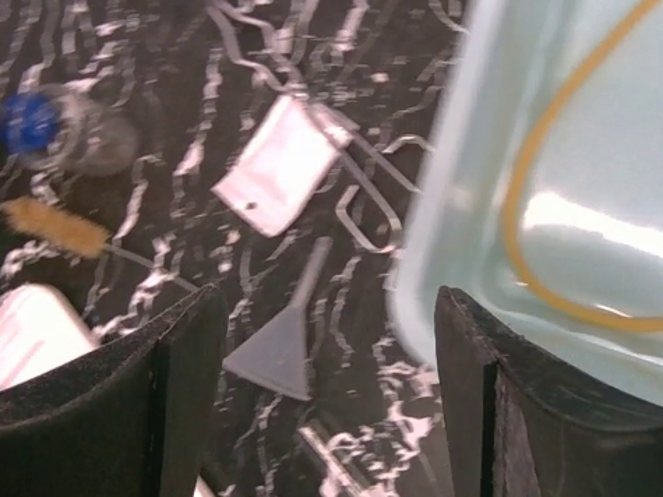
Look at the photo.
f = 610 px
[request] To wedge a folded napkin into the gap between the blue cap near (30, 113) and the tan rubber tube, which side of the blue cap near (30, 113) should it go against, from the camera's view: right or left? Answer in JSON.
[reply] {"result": "right"}
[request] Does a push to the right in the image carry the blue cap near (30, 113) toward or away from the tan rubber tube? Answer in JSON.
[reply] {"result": "toward"}
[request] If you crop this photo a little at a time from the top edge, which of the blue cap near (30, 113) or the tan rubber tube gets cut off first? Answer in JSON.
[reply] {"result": "the blue cap"}
